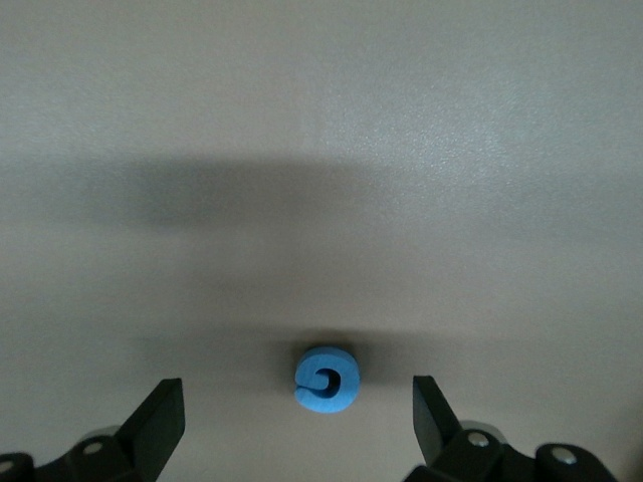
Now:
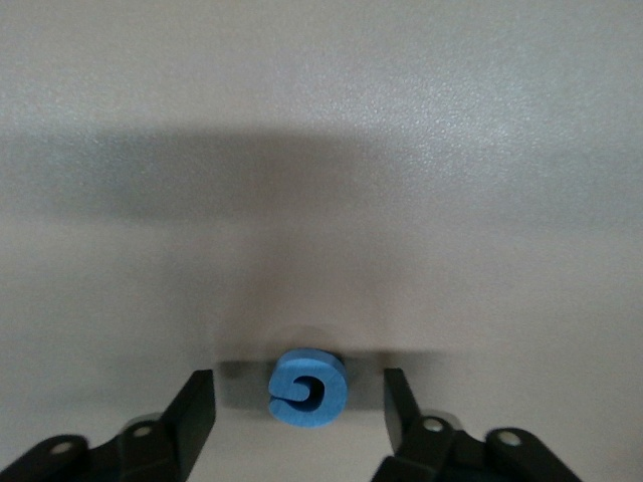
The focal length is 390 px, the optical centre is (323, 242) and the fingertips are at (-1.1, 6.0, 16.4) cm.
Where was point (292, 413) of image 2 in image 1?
[314, 399]
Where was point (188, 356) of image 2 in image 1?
[208, 342]
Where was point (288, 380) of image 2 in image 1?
[311, 372]
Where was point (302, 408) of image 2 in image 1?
[322, 395]
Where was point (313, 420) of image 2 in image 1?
[331, 406]
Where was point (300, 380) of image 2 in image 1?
[321, 371]
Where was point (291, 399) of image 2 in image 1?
[313, 387]
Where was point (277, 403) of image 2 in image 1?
[302, 391]
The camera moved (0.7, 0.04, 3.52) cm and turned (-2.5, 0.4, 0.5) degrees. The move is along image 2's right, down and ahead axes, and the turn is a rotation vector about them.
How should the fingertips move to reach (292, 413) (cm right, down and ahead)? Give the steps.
Same point in image 1: (314, 399)
Lens distortion: small
Corrected for the turn = (314, 399) rotated by (2.5, -0.4, -0.5) degrees = (313, 380)
Parallax in y = 380 − 413 = -33 px
Pixels from centre = 380 − 242 = 138 px
Depth = (focal length × move down − pixels from centre × move ahead) / parallax = (390 × 0.04 − 138 × 3.52) / (-33) = (15.6 − 485.76) / (-33) = -470.16 / (-33) = 14.2 cm
Right of the camera = (x − centre x) × depth / focal length = (292 − 323) × 14.2 / 390 = -1.1 cm
Down from the camera = (y − centre y) × depth / focal length = (413 − 242) × 14.2 / 390 = 6.2 cm
Offset = (right, down, depth) − fingertips = (-1.1, 6.2, 14.2) − (-1.1, 6.0, 16.4) = (0.0, 0.2, -2.2) cm
Between the fingers? yes
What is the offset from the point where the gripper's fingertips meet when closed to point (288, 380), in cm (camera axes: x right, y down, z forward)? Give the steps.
Same point in image 1: (311, 372)
Lens distortion: small
Corrected for the turn = (311, 372) rotated by (2.5, -0.4, -0.5) degrees = (309, 353)
Parallax in y = 353 − 380 = -27 px
Pixels from centre = 353 − 242 = 111 px
Depth = (focal length × move down − pixels from centre × move ahead) / parallax = (390 × 0.04 − 111 × 3.52) / (-27) = (15.6 − 390.72) / (-27) = -375.12 / (-27) = 13.9 cm
Right of the camera = (x − centre x) × depth / focal length = (288 − 323) × 13.9 / 390 = -1.2 cm
Down from the camera = (y − centre y) × depth / focal length = (380 − 242) × 13.9 / 390 = 4.9 cm
Offset = (right, down, depth) − fingertips = (-1.2, 4.9, 13.9) − (-1.1, 6.0, 16.4) = (-0.1, -1.1, -2.5) cm
Between the fingers? maybe
